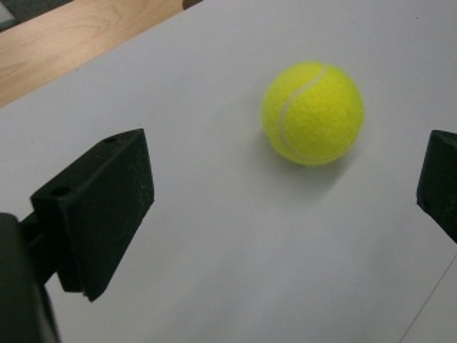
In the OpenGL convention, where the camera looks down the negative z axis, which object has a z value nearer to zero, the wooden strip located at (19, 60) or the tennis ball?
the tennis ball
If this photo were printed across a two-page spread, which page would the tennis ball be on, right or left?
right
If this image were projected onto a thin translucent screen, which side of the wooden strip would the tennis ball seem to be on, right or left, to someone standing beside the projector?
right
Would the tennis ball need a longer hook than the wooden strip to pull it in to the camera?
no
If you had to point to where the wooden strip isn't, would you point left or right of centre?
right
